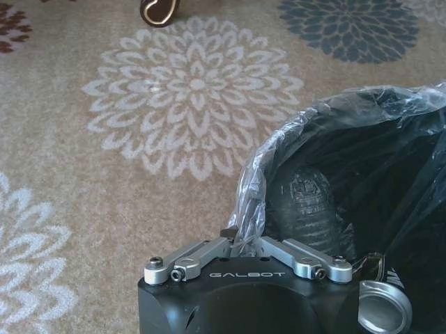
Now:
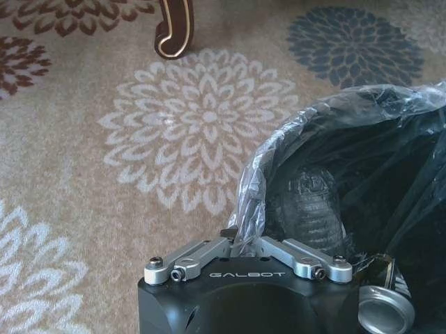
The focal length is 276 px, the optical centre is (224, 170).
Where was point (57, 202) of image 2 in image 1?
[39, 168]
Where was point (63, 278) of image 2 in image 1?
[46, 242]
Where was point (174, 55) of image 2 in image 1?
[161, 22]
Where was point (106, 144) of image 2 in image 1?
[91, 111]
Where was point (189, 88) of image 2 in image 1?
[177, 56]
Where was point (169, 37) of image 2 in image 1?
[155, 2]
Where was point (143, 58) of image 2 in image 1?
[128, 25]
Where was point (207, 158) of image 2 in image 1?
[194, 126]
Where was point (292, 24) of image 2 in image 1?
out of view
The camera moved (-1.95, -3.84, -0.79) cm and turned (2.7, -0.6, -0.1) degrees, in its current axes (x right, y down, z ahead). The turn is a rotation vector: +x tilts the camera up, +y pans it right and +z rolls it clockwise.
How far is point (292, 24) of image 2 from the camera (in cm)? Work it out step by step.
Same point in image 1: out of view, so can't triangulate
Depth by eye: about 77.9 cm
